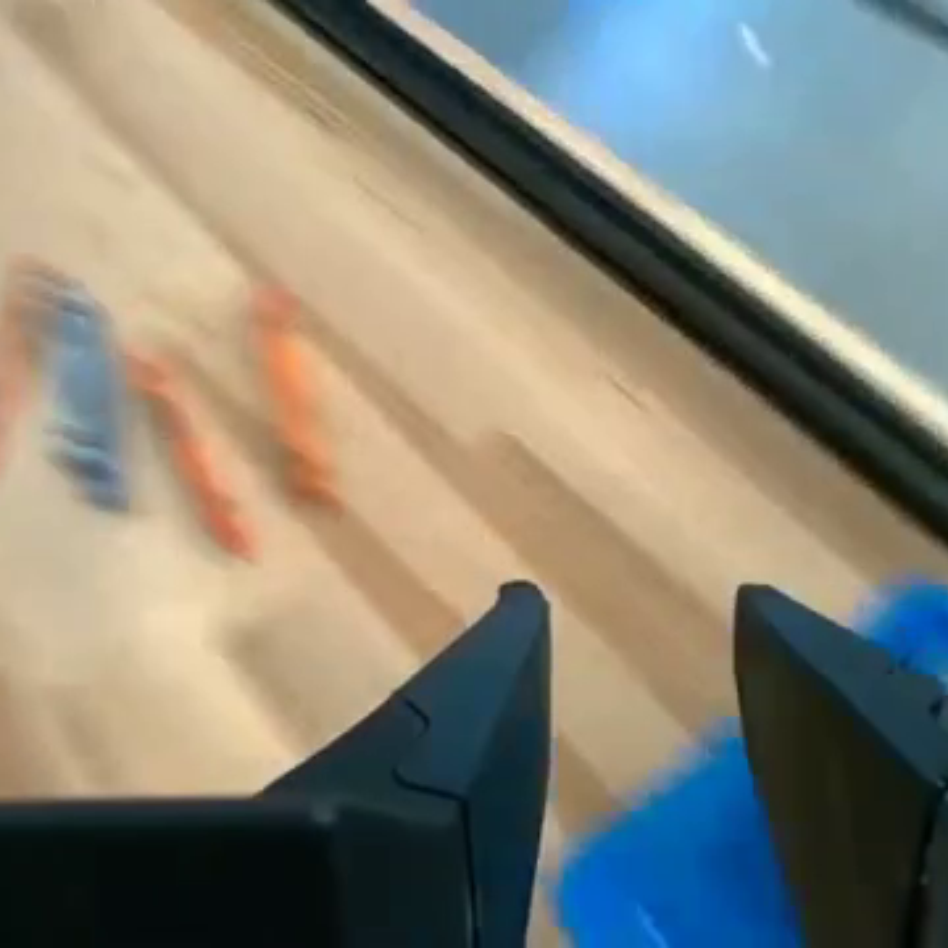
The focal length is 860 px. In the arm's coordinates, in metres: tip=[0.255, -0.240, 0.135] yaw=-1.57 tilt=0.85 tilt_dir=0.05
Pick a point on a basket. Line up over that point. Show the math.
Basket: pixel (625, 857)
Spot straight below the gripper: (641, 785)
Gap right in the picture ≈ -0.005 m
Gap up in the picture ≈ -0.022 m
Picture right, in the arm's axes = (cos(yaw), sin(yaw)) = (cos(-1.57), sin(-1.57)) = (0.001, -1.000)
Picture up, in the arm's axes = (-sin(yaw), cos(yaw)) = (1.000, 0.001)
Move = gap right * picture right + gap up * picture up = -0.005 * (0.001, -1.000) + (-0.022) * (1.000, 0.001) = (-0.022, 0.005) m
Target = tip + move = (0.255, -0.240) + (-0.022, 0.005) = (0.233, -0.235) m
Distance to move = sqrt((-0.022)^2 + 0.005^2) = 0.023 m
Lined up before moving (within 0.02 m)? 0.023 >= 0.02, so no
